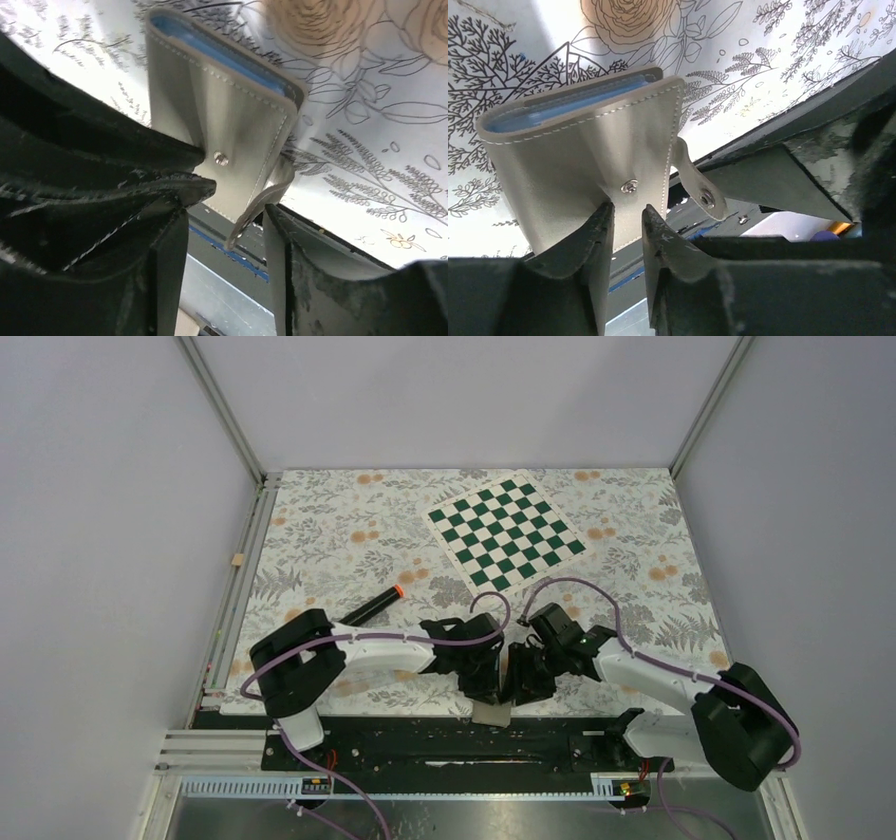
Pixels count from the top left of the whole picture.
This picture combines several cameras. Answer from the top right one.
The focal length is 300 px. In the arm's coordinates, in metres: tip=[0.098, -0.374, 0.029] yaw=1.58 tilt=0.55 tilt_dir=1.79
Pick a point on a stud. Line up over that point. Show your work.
Stud: at (631, 185)
Where the gripper would land: (623, 206)
Error right in the image ~ 0.004 m
Error up in the image ~ 0.014 m
Image right, in the arm's axes = (cos(yaw), sin(yaw)) = (cos(1.58), sin(1.58)) = (-0.009, 1.000)
Image up, in the arm's axes = (-sin(yaw), cos(yaw)) = (-1.000, -0.009)
Move = error right * image right + error up * image up = 0.004 * (-0.009, 1.000) + 0.014 * (-1.000, -0.009) = (-0.014, 0.004) m
Goal = tip + move = (0.098, -0.374) + (-0.014, 0.004) = (0.084, -0.370) m
Length of the move = sqrt((-0.014)**2 + 0.004**2) = 0.015 m
Lined up already (within 0.02 m)? 0.015 < 0.02, so yes
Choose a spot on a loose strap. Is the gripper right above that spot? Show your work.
Loose strap: at (696, 185)
Where the gripper would land: (623, 206)
Error right in the image ~ 0.032 m
Error up in the image ~ 0.012 m
Image right, in the arm's axes = (cos(yaw), sin(yaw)) = (cos(1.58), sin(1.58)) = (-0.009, 1.000)
Image up, in the arm's axes = (-sin(yaw), cos(yaw)) = (-1.000, -0.009)
Move = error right * image right + error up * image up = 0.032 * (-0.009, 1.000) + 0.012 * (-1.000, -0.009) = (-0.012, 0.032) m
Goal = tip + move = (0.098, -0.374) + (-0.012, 0.032) = (0.086, -0.342) m
Length of the move = sqrt((-0.012)**2 + 0.032**2) = 0.034 m
Lined up (within 0.02 m)? 0.034 >= 0.02, so no
